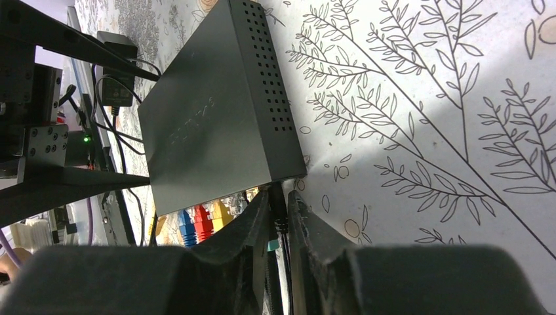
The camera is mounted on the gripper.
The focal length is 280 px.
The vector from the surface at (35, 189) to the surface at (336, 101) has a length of 21.0 centimetres.
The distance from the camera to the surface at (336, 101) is 13.1 centimetres.
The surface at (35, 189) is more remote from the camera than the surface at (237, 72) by 5.1 centimetres.
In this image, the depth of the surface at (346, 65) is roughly 12.5 centimetres.
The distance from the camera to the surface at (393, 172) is 11.5 centimetres.
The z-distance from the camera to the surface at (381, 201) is 12.0 centimetres.
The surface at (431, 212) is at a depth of 10.6 centimetres.
